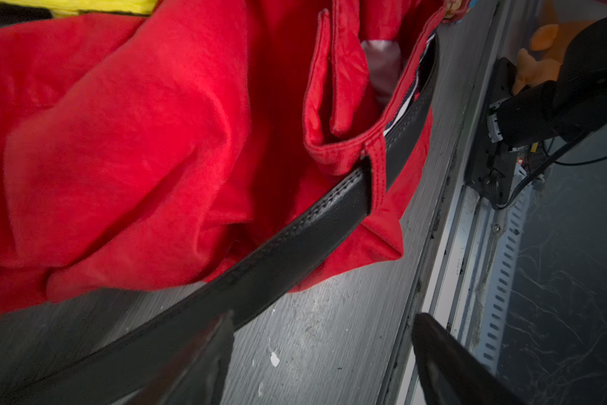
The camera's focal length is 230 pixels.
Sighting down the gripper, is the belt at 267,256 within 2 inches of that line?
Yep.
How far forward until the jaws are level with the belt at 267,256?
Estimated 0.7 inches.
